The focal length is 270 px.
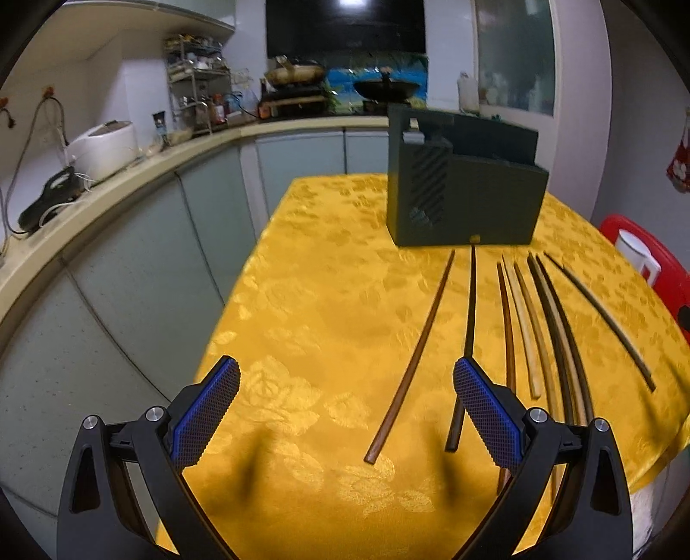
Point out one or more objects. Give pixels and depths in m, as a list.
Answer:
- chopsticks [524,328]: 0.200 m

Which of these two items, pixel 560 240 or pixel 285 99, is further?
pixel 285 99

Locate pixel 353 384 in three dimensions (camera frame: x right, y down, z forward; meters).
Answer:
(0.006, 0.069, 0.178)

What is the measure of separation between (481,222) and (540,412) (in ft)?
0.920

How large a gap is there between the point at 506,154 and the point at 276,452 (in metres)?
0.402

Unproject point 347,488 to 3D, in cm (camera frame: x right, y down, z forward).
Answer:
(0.2, 11.6, 12.1)

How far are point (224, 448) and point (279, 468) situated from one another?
0.131 feet

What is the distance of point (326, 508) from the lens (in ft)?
0.362

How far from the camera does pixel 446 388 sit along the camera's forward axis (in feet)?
0.556

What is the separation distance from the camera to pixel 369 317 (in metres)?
0.228

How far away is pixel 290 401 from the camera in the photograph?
0.552 ft

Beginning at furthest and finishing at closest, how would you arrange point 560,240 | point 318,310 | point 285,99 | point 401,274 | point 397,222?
point 285,99
point 560,240
point 397,222
point 401,274
point 318,310

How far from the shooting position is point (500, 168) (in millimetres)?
244

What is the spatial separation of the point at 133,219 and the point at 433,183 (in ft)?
1.973

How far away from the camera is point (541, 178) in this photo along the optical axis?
0.813 ft

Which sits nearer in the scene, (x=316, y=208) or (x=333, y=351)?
(x=333, y=351)

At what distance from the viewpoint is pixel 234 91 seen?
1.172 metres

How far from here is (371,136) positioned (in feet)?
3.029
